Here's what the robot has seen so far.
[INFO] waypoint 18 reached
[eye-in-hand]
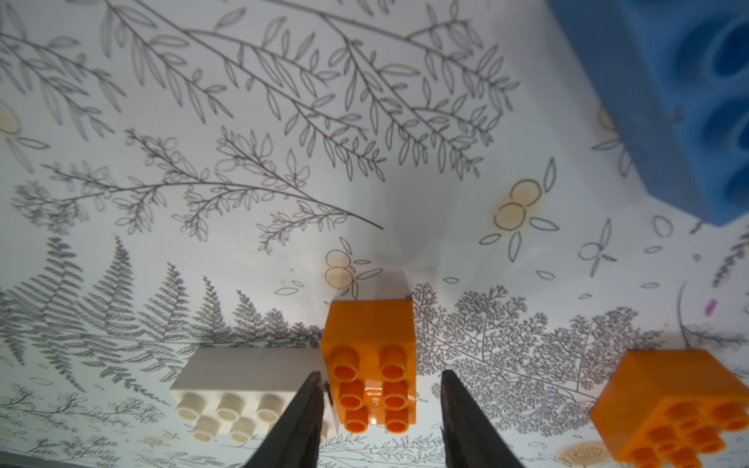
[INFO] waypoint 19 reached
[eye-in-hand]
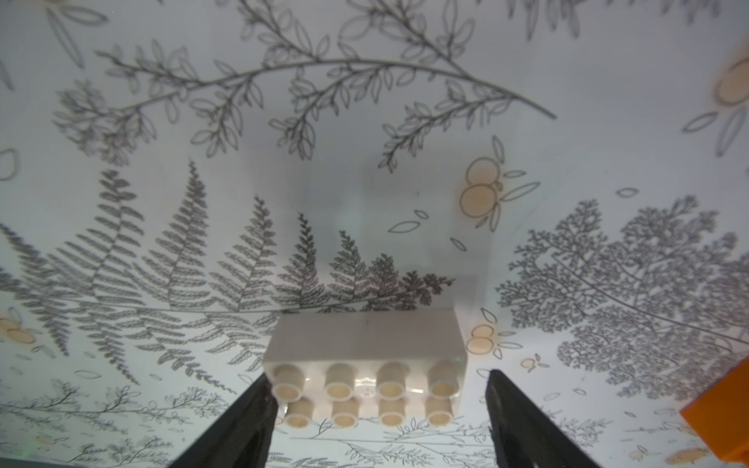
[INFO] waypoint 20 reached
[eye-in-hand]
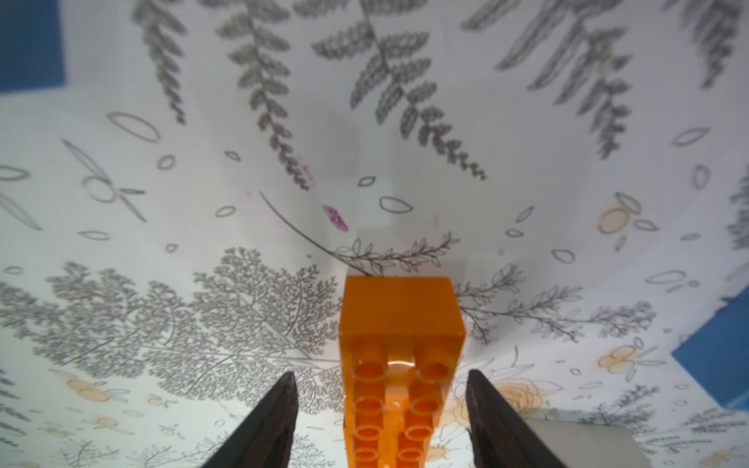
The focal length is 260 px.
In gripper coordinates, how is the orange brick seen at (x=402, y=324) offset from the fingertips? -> right: 5 mm, up: 40 mm, back: 14 mm
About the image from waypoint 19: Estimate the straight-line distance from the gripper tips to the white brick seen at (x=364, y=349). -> 23 mm
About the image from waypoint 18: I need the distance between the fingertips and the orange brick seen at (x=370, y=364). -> 12 mm
